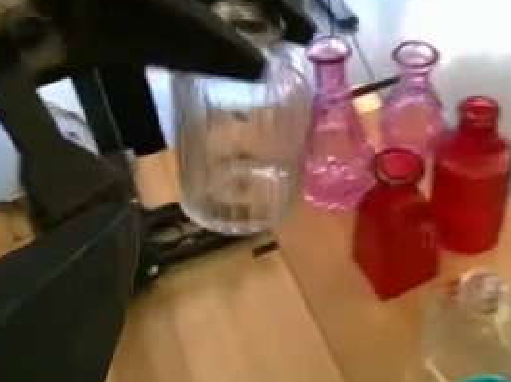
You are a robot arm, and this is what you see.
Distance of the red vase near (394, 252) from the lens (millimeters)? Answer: Maybe 445 millimeters.
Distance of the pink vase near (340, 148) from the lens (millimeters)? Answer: Maybe 515 millimeters.
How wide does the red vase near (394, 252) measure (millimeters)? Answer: 56 millimeters
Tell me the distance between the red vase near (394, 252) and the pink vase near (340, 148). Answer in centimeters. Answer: Around 10 centimeters, point to point.
